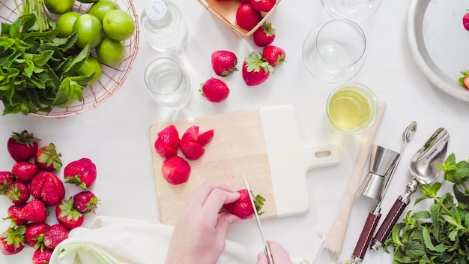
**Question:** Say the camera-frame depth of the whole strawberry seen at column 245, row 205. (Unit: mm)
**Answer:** Approximately 1040 millimetres

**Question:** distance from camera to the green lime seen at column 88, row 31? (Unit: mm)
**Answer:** Approximately 1010 millimetres

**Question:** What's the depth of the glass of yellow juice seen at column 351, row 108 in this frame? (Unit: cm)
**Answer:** Approximately 108.7 centimetres

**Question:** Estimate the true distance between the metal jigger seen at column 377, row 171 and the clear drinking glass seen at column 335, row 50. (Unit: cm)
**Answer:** Approximately 19.0 centimetres

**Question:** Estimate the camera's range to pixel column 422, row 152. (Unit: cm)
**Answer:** Approximately 109.1 centimetres

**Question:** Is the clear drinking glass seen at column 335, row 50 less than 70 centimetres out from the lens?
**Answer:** No

